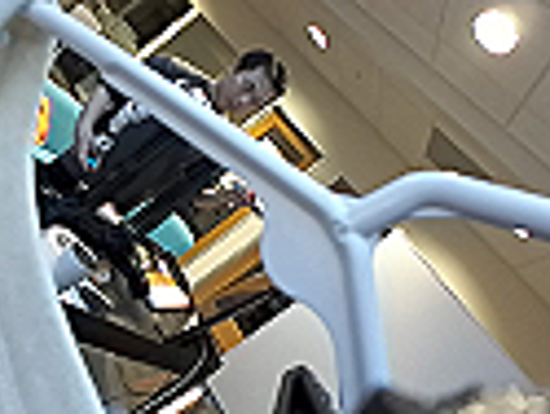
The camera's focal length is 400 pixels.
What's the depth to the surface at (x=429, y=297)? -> 215.5 cm
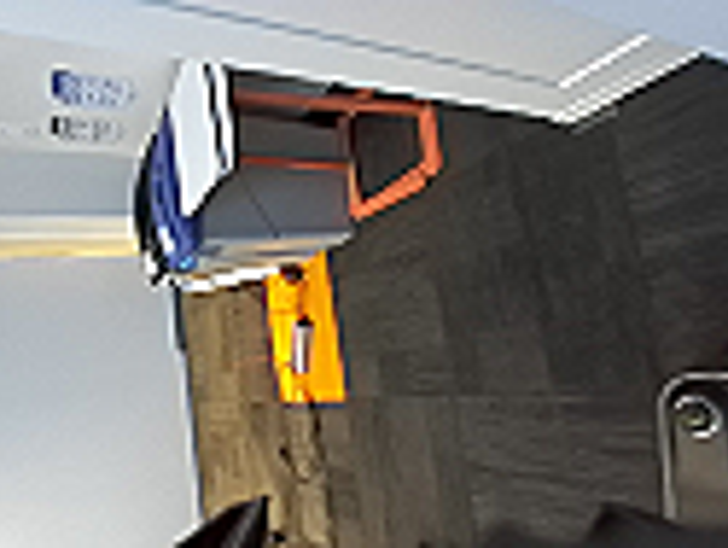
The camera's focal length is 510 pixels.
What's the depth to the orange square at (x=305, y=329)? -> 225.8 cm
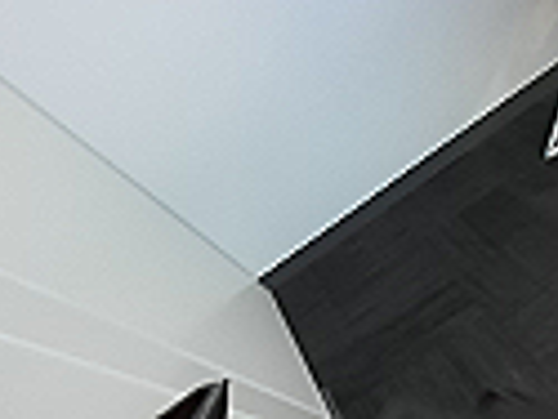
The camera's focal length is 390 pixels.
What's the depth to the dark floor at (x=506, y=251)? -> 109.1 cm
